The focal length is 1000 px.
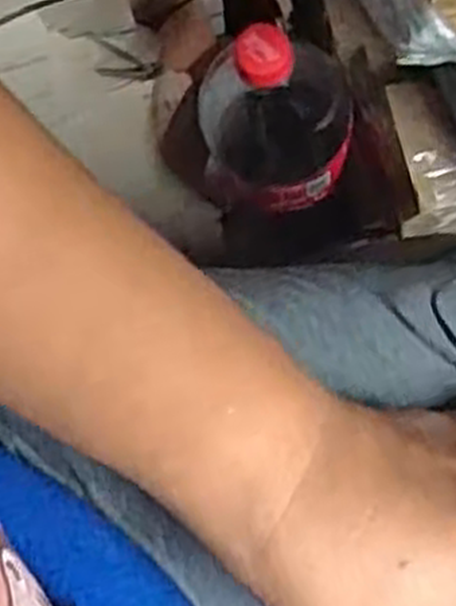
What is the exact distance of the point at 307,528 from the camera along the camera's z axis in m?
0.243

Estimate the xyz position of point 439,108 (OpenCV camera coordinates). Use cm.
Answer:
(13.1, -12.1, 60.2)

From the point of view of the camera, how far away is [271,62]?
0.506 meters

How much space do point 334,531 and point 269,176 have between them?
1.271 ft

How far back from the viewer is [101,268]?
24.7 cm

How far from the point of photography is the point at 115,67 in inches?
23.56

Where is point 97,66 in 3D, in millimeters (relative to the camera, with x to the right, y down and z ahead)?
(-78, -142, 596)

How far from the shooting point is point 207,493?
246mm

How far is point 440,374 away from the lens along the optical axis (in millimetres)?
318

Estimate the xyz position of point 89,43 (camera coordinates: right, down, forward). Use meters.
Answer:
(-0.080, -0.151, 0.580)

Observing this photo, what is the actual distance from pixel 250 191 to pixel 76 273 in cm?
38.6

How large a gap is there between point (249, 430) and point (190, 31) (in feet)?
1.386

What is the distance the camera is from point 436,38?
0.363 meters

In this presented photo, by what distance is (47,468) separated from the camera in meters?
0.308

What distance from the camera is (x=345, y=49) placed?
24.05 inches
